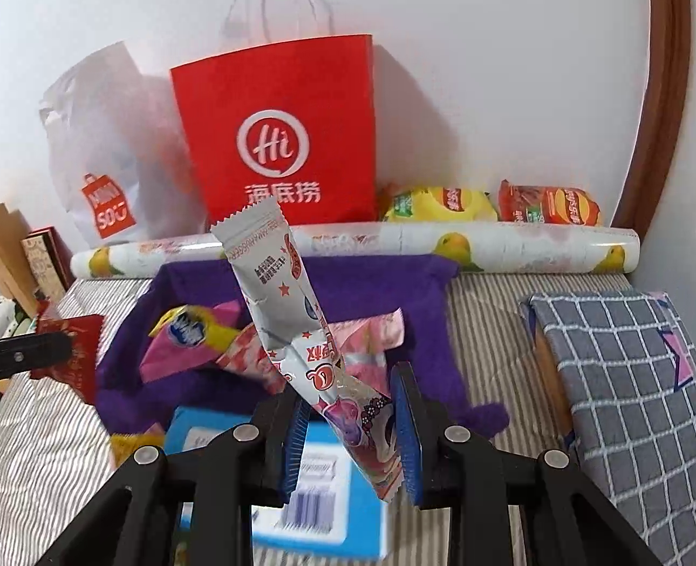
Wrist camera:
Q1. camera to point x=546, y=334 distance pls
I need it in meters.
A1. 0.27 meters.

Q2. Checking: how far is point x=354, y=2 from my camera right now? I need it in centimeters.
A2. 31 centimeters.

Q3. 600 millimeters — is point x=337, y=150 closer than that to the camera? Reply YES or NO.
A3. YES.

